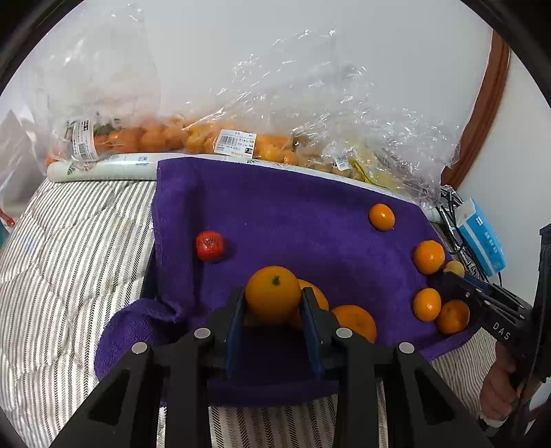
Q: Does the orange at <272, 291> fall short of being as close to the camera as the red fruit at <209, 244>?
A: No
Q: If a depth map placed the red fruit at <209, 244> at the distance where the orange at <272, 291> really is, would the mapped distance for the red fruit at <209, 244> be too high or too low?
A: Too low
